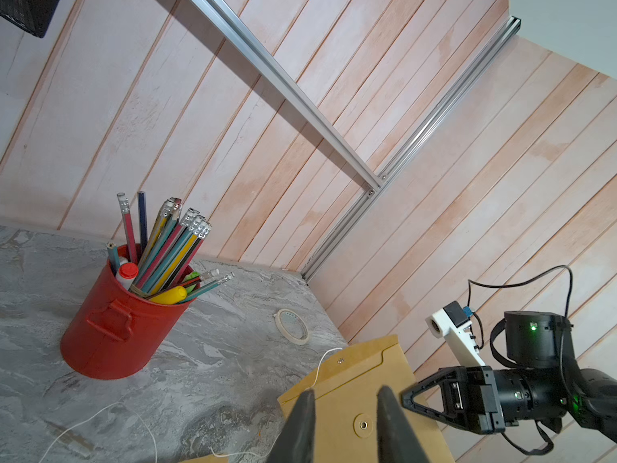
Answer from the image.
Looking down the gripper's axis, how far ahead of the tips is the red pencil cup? Around 14.7 cm
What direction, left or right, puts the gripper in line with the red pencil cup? Left
